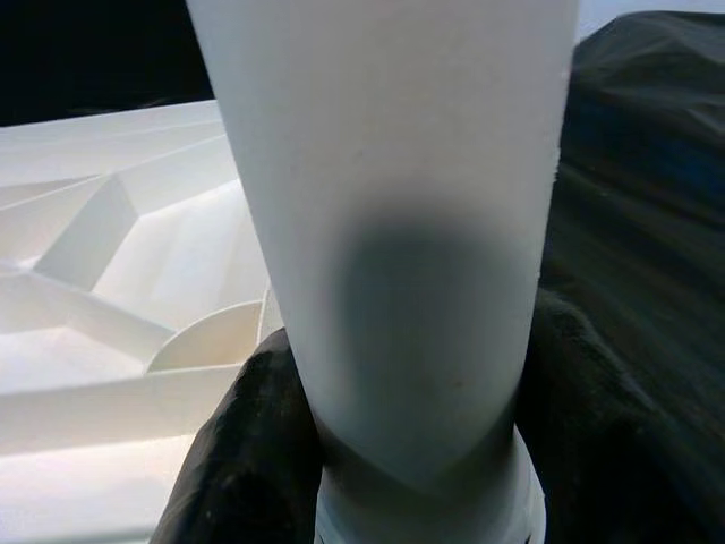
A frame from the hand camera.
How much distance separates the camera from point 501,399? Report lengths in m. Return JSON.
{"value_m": 0.063}
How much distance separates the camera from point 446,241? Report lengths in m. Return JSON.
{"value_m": 0.052}
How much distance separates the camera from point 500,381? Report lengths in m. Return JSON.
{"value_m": 0.061}
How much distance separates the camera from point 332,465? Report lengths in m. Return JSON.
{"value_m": 0.072}
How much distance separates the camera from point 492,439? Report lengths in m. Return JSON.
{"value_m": 0.066}
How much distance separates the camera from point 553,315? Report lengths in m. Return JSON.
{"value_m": 0.072}
